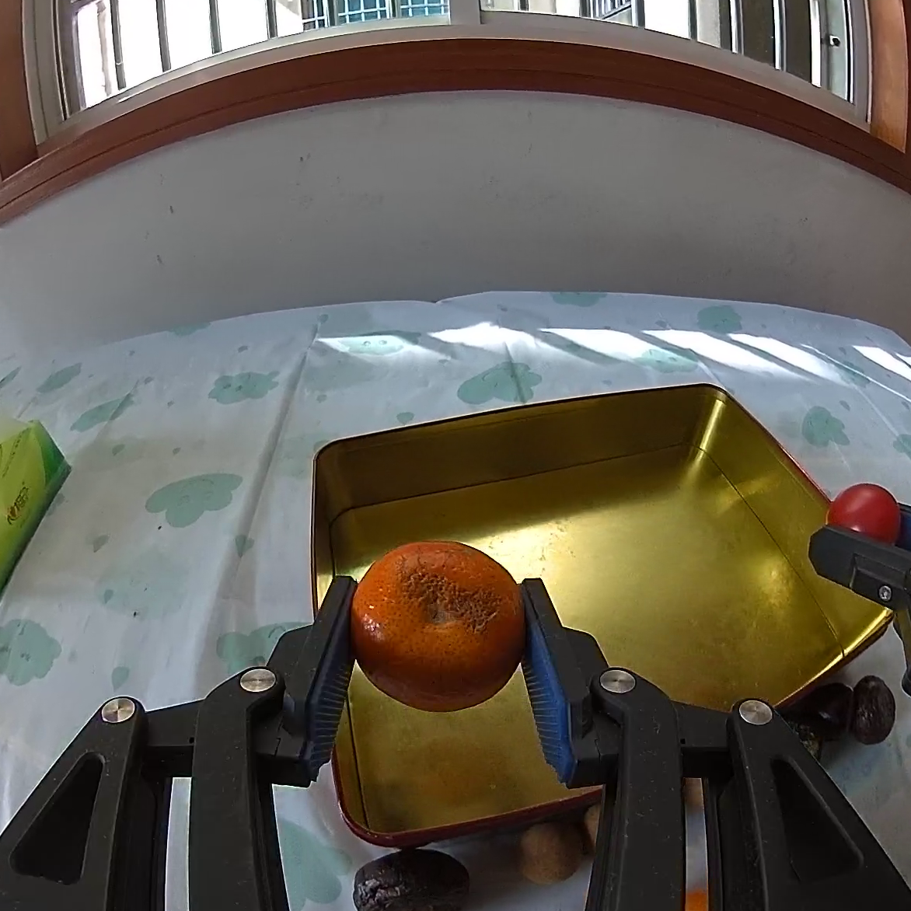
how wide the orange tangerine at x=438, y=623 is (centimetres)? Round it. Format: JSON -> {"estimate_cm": 4}
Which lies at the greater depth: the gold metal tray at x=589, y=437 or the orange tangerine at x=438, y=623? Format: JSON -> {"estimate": "gold metal tray"}
